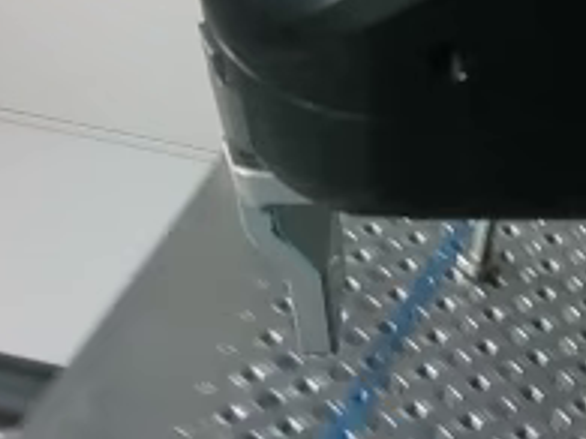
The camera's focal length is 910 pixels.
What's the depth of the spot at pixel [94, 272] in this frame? About 56.5 in
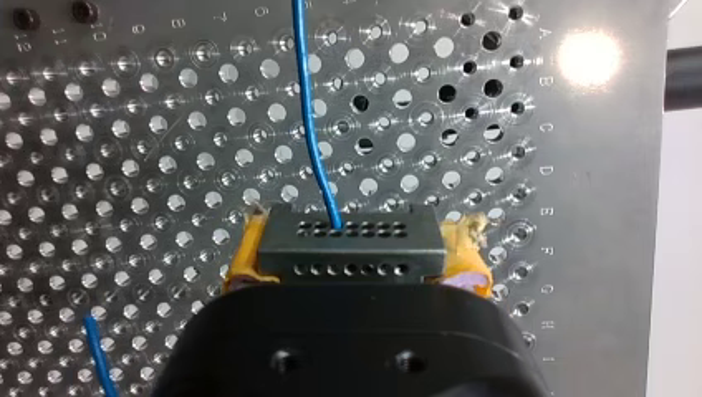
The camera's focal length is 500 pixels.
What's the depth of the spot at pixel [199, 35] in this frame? About 9.3 in
